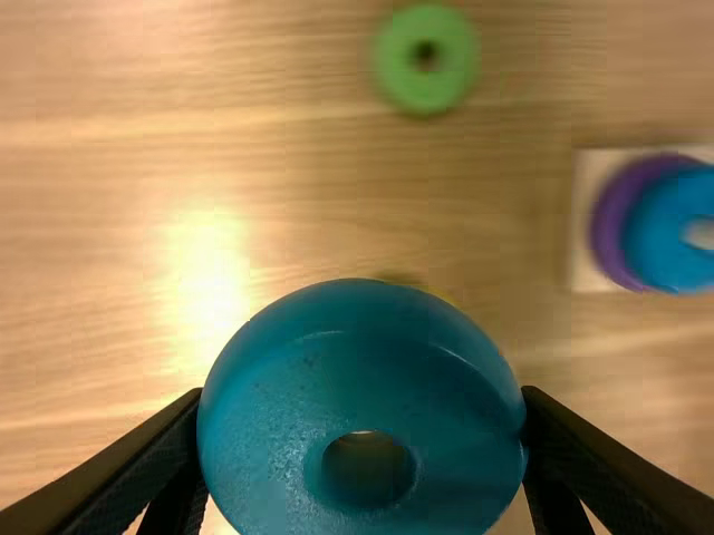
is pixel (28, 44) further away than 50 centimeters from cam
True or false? false
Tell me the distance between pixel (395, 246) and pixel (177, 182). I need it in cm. 12.7
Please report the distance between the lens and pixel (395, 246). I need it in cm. 26.1
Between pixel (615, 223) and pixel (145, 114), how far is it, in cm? 25.3
